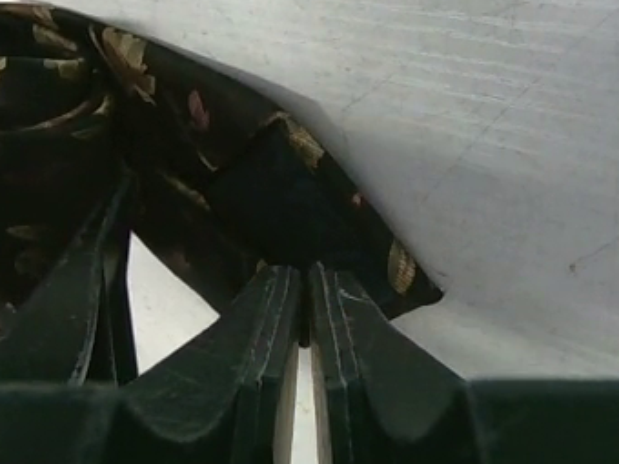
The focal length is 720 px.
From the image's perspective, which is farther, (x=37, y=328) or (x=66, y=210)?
(x=66, y=210)

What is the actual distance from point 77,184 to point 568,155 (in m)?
0.13

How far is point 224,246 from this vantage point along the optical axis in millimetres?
201

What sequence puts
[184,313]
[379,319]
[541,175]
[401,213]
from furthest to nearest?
[184,313] > [401,213] > [541,175] > [379,319]

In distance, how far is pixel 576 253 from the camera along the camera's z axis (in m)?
0.14

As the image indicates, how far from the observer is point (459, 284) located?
0.17 meters

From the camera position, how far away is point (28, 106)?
18.4cm

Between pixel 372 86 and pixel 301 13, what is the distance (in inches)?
0.90

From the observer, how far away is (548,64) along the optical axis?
0.403 ft

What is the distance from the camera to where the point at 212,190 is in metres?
0.20

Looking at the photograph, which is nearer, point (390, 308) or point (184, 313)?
point (390, 308)

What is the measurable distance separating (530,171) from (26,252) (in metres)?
0.13

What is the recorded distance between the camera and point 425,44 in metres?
0.14

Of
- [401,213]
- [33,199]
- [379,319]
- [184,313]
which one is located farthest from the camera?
[184,313]

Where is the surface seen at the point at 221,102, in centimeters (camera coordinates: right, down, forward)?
(-2.2, -3.3, 17.9)

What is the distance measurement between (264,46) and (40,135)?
0.204ft

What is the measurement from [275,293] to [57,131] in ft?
0.30

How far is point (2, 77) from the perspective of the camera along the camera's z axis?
18.2cm

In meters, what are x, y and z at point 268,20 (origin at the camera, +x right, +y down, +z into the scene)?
(-0.010, -0.049, 0.163)

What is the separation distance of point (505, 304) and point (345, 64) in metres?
0.06

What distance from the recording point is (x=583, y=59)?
0.388 ft

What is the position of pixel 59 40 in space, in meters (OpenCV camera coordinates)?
(-0.073, -0.056, 0.204)

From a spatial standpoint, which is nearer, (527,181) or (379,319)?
(379,319)
